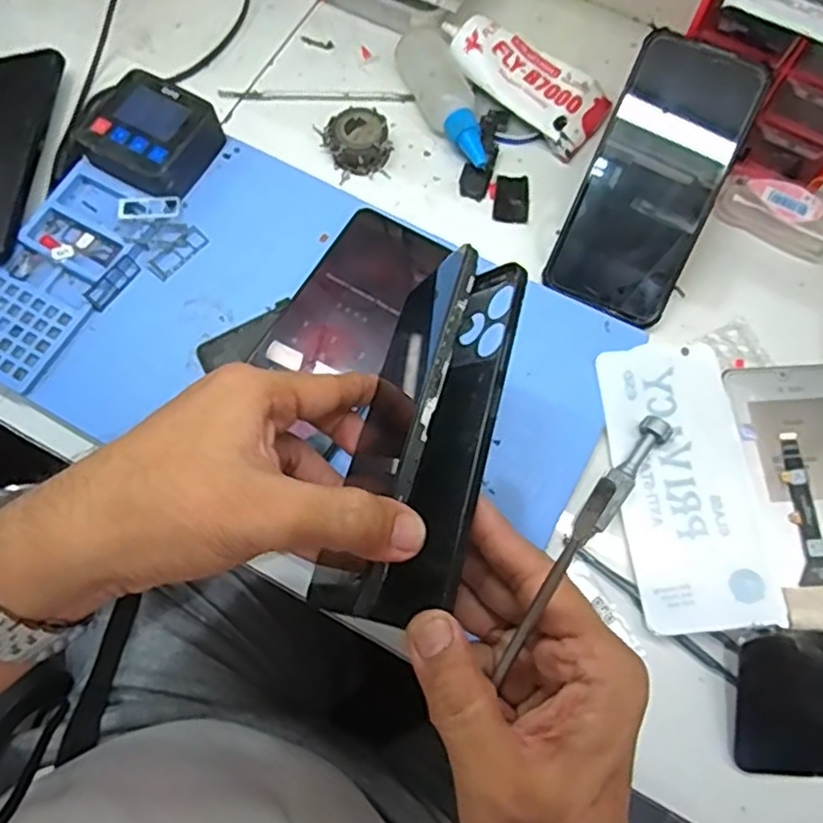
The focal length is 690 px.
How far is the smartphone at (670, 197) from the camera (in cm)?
42.1
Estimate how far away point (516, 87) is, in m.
0.466
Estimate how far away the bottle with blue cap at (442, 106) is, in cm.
47.4
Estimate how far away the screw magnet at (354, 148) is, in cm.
46.9
